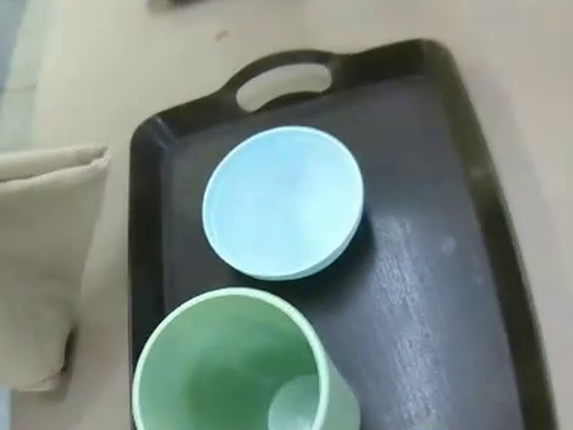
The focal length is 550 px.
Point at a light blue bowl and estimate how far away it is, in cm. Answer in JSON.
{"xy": [283, 196], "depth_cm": 36.8}
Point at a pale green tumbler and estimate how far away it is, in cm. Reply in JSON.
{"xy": [244, 406], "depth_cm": 33.2}
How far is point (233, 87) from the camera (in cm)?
45.1
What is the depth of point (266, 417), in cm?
36.6
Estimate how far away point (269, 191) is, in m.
0.373
